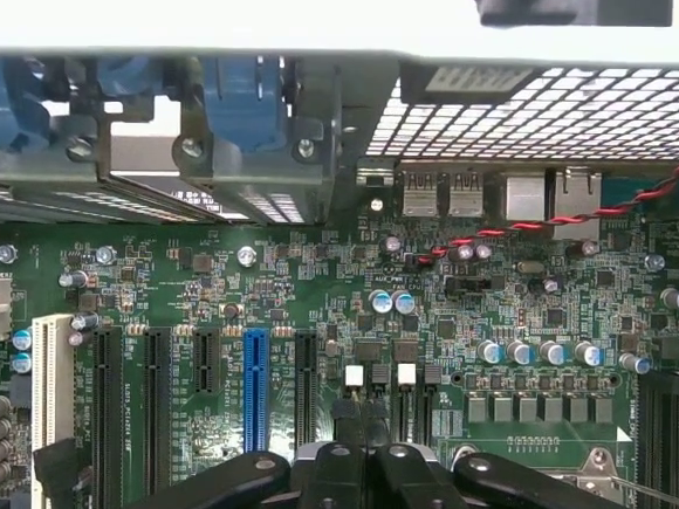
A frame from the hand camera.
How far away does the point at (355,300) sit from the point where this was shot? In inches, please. 7.6 inches.
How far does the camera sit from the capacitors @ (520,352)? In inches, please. About 7.4 inches.
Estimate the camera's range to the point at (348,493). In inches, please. Somewhere near 3.2 inches.
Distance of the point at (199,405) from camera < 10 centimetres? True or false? False
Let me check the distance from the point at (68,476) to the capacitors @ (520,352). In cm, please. About 18.3 centimetres apart.
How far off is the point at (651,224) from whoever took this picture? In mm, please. 198 millimetres from the camera.
